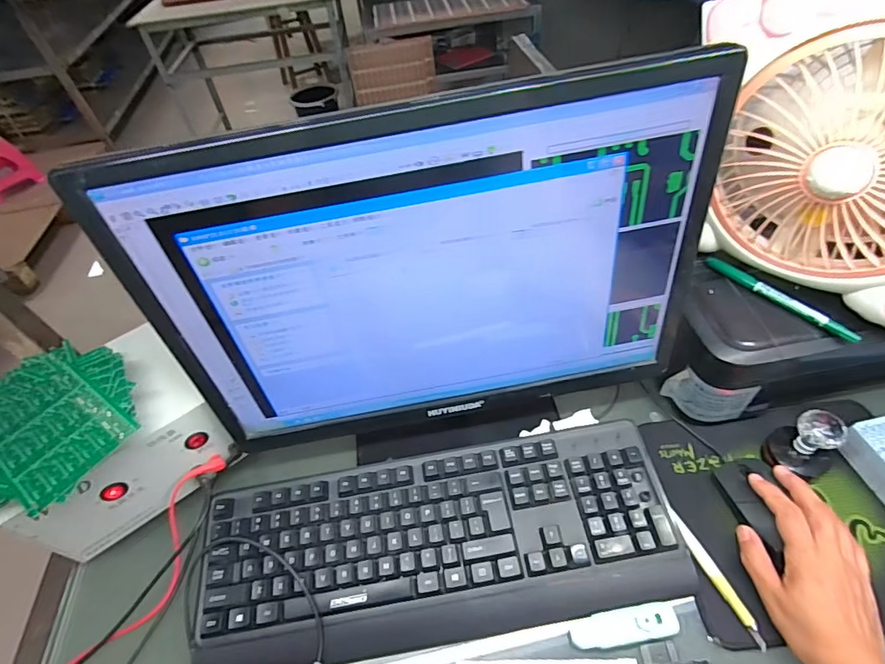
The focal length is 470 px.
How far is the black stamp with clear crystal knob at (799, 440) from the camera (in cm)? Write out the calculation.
Edges: (827, 410), (793, 473)
Physical span parallel to the image plane ≈ 6.8 cm
Apparent span = √((827 − 793)² + (473 − 410)²) = 72 px
Distance from the camera = focal length × physical span ÷ apparent span = 470 × 6.8 ÷ 72 = 44.4 cm
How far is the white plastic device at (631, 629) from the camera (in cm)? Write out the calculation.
Edges: (569, 639), (677, 618)
Physical span parallel to the image plane ≈ 9.2 cm
Apparent span = √((677 − 569)² + (639 − 618)²) = 110 px
Distance from the camera = focal length × physical span ÷ apparent span = 470 × 9.2 ÷ 110 = 39.3 cm
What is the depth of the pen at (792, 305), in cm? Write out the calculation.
Edges: (705, 258), (859, 341)
Physical span parallel to the image plane ≈ 16.8 cm
Apparent span = √((859 − 705)² + (341 − 258)²) = 175 px
Distance from the camera = focal length × physical span ÷ apparent span = 470 × 16.8 ÷ 175 = 45.1 cm
